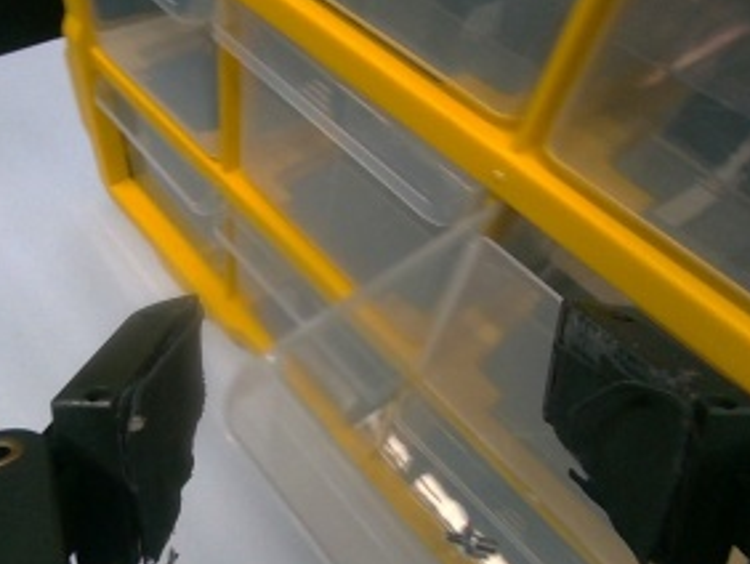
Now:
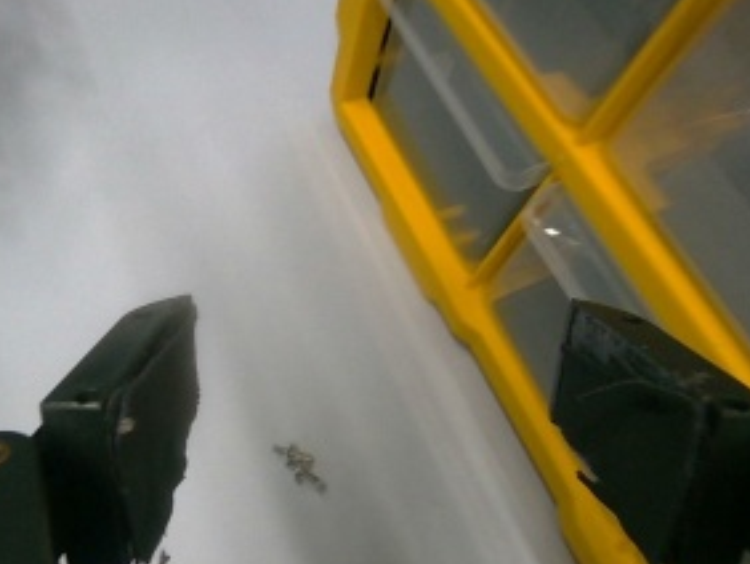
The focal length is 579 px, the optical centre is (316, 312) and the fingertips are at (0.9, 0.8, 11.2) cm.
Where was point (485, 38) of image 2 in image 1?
[157, 116]
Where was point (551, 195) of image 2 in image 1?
[228, 211]
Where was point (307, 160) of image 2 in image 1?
[95, 238]
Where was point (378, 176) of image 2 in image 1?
[149, 235]
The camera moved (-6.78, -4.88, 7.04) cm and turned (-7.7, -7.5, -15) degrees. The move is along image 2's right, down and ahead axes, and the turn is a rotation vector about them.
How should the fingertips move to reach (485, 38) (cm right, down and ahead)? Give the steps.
Match in image 1: (157, 116)
Lens distortion: small
Corrected for the turn = (157, 116) rotated by (7.7, 7.5, 15) degrees = (296, 4)
Parallax in x = 296 − 485 = -189 px
Pixels from centre = 296 − 316 = -20 px
Depth = (focal length × move right − pixels from centre × move ahead) ÷ parallax = (579 × (-6.78) − (-20) × 7.04) ÷ (-189) = (-3925.62 − (-140.8)) ÷ (-189) = -3784.82 ÷ (-189) = 20.0 cm
Right of the camera = (x − centre x) × depth ÷ focal length = (485 − 316) × 20.0 ÷ 579 = 5.8 cm
Down from the camera = (y − centre y) × depth ÷ focal length = (38 − 312) × 20.0 ÷ 579 = -9.5 cm
From the fingertips = (right, down, depth) − fingertips = (5.8, -9.5, 20.0) − (0.9, 0.8, 11.2) = (4.9, -10.3, 8.8) cm
Between the fingers? no
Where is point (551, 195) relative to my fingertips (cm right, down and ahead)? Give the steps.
Match in image 1: (228, 211)
Lens distortion: small
Corrected for the turn = (228, 211) rotated by (7.7, 7.5, 15) degrees = (342, 120)
Parallax in x = 342 − 551 = -209 px
Pixels from centre = 342 − 316 = 26 px
Depth = (focal length × move right − pixels from centre × move ahead) ÷ parallax = (579 × (-6.78) − 26 × 7.04) ÷ (-209) = (-3925.62 − 183.04) ÷ (-209) = -4108.66 ÷ (-209) = 19.7 cm
Right of the camera = (x − centre x) × depth ÷ focal length = (551 − 316) × 19.7 ÷ 579 = 8.0 cm
Down from the camera = (y − centre y) × depth ÷ focal length = (195 − 312) × 19.7 ÷ 579 = -4.0 cm
From the fingertips = (right, down, depth) − fingertips = (8.0, -4.0, 19.7) − (0.9, 0.8, 11.2) = (7.1, -4.8, 8.5) cm
Between the fingers? no
